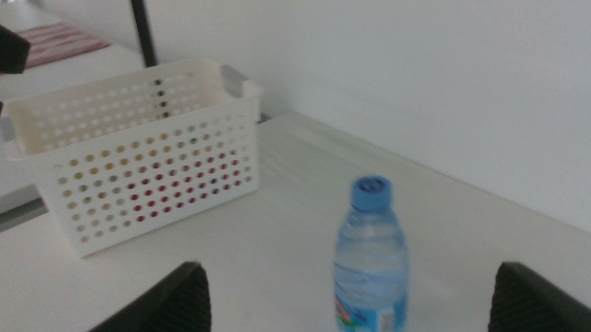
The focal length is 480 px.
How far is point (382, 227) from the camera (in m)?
0.357
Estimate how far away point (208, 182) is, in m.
0.609
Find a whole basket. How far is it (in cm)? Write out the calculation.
Position in the image: (139, 150)
Opposite edges: (34, 181), (254, 127)
Span in the image = √((254 − 34)² + (181 − 127)²) = 227 px
Actual span ≈ 24.9 cm
Depth = focal length × actual span ÷ span in the image = 480 × 24.9 ÷ 227 = 52.7 cm
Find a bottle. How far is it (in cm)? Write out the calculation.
Position in the image: (372, 267)
Opposite edges: (334, 262), (409, 262)
Span in the image = 409 − 334 = 75 px
Actual span ≈ 6.0 cm
Depth = focal length × actual span ÷ span in the image = 480 × 6.0 ÷ 75 = 38.4 cm
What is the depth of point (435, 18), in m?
0.610
